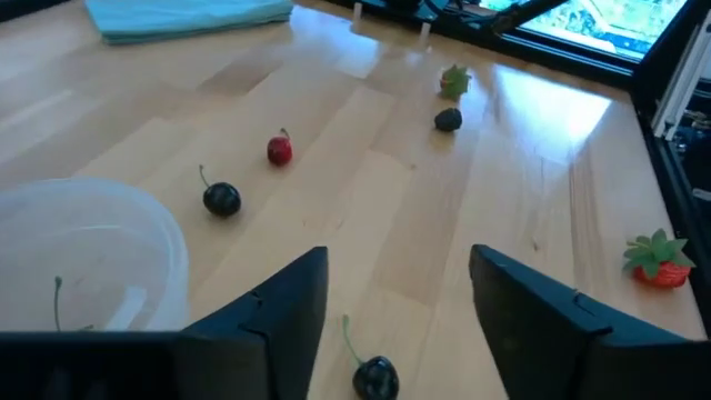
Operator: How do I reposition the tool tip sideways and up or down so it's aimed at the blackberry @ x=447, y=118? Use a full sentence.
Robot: You point straight at the blackberry @ x=447, y=118 after moving 7.8 centimeters to the right and 1.3 centimeters up.
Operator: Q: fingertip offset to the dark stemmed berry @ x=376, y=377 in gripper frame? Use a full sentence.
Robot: To touch the dark stemmed berry @ x=376, y=377, the robot must shift its gripper 0.1 centimeters to the left, 9.3 centimeters down and 4.8 centimeters forward.
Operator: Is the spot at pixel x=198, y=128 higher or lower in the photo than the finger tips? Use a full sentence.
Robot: In the photo, the spot at pixel x=198, y=128 appears higher than the finger tips.
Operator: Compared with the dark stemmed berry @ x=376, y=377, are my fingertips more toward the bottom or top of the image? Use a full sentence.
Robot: The fingertips are closer to the top edge than the dark stemmed berry @ x=376, y=377.
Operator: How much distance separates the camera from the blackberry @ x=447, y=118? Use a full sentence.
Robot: The estimated depth of the blackberry @ x=447, y=118 from the camera is 36.2 centimeters.
